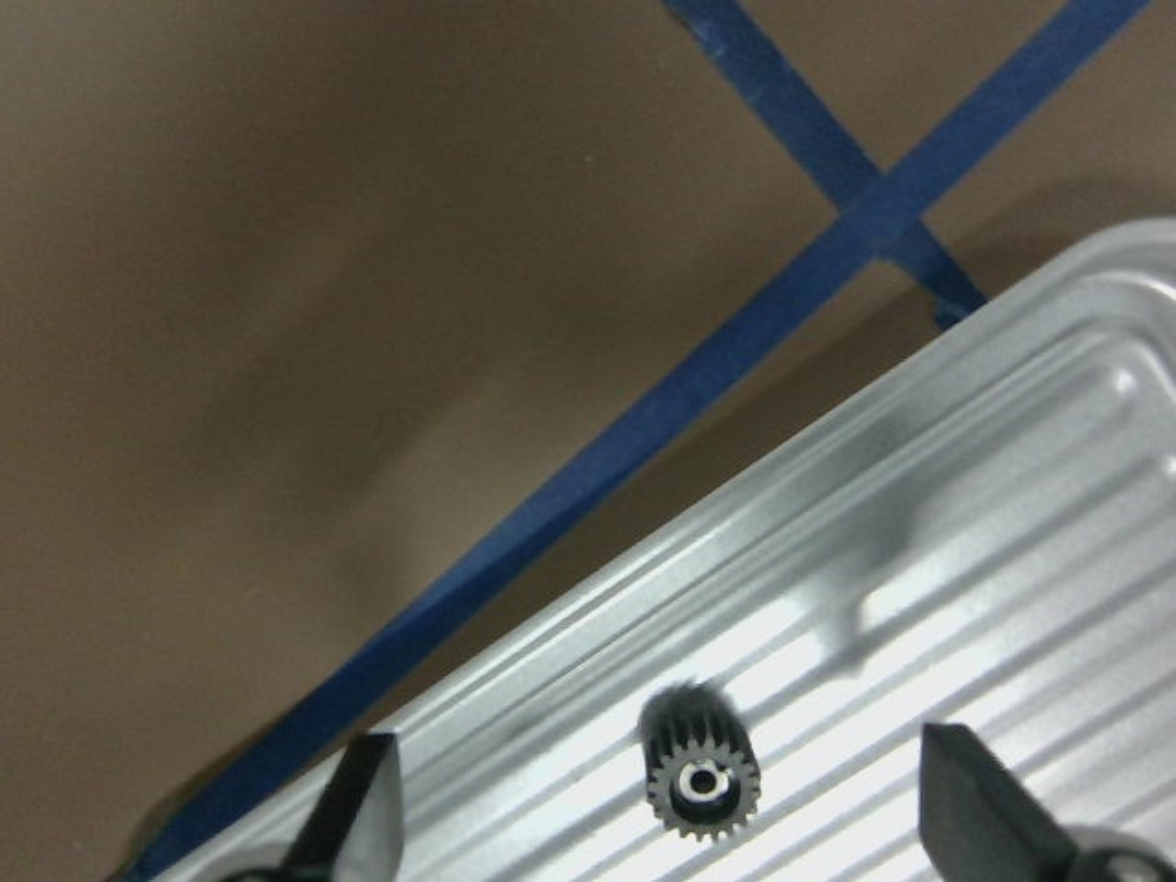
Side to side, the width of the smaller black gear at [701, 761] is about 0.8 inches.
